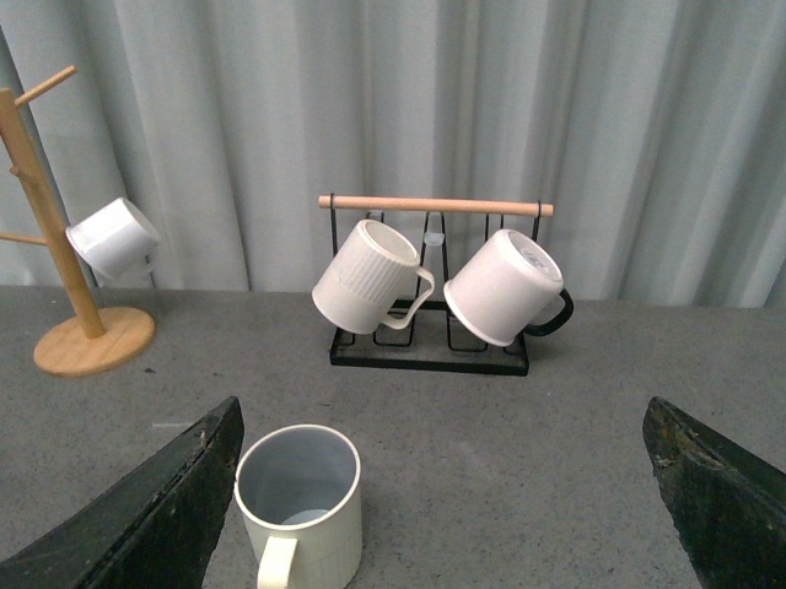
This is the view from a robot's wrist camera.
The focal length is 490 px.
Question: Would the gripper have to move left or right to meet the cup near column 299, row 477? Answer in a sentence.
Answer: The lateral correction needed for the cup near column 299, row 477 is to the left.

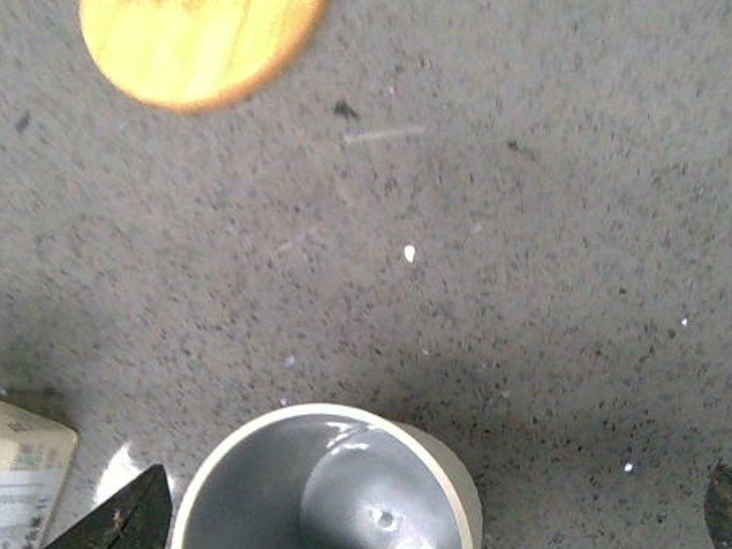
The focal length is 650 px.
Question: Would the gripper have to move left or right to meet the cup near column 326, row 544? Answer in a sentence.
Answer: The lateral correction needed for the cup near column 326, row 544 is to the left.

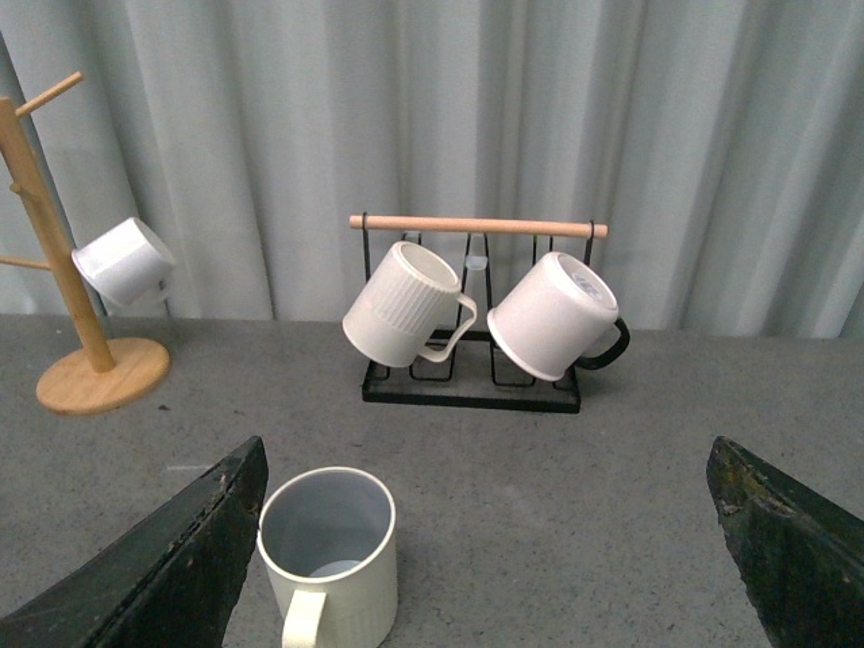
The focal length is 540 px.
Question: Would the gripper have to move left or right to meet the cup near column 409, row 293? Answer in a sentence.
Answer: The lateral correction needed for the cup near column 409, row 293 is to the left.

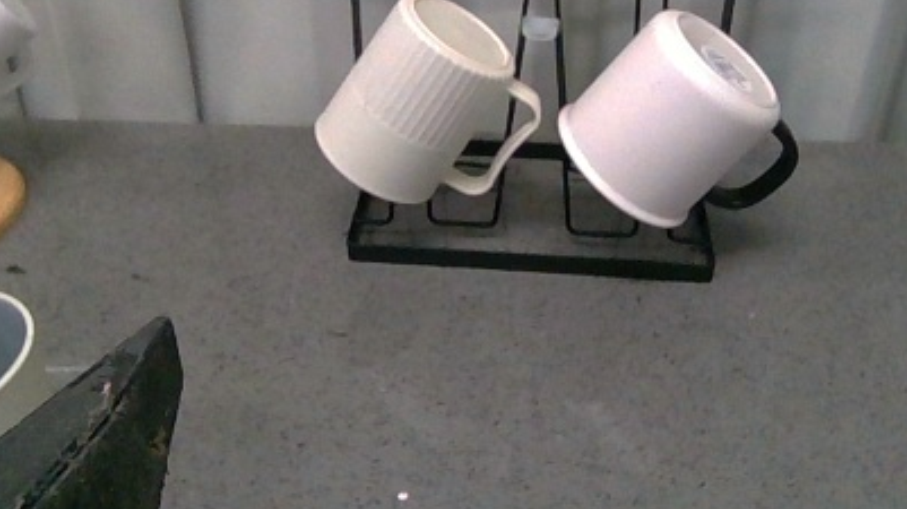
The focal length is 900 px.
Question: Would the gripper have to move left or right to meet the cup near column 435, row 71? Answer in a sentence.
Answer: The lateral correction needed for the cup near column 435, row 71 is to the left.

